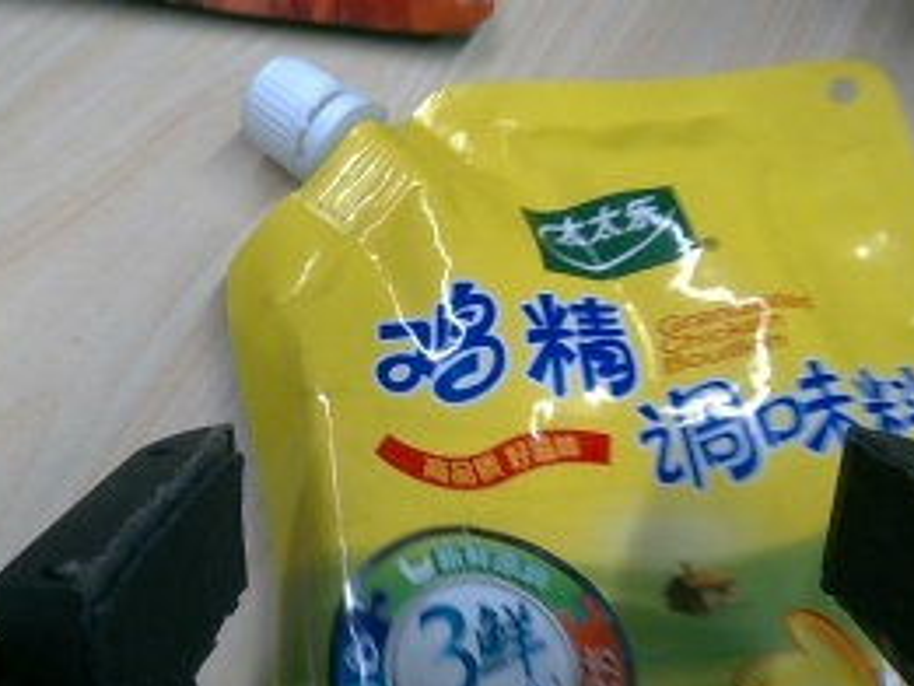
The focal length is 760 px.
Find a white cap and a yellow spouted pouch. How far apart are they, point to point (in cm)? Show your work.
White cap: at (302, 110), depth ≈ 14.8 cm
Yellow spouted pouch: at (590, 288), depth ≈ 13.6 cm
Offset in the image plane ≈ 6.6 cm
Depth offset = 14.8 − 13.6 = 1.2 cm
Total distance = √(offset in the image plane² + depth offset²) = √(6.6² + 1.2²) = 6.7 cm
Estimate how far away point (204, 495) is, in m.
0.08
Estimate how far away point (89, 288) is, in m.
0.14
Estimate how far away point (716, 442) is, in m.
0.12
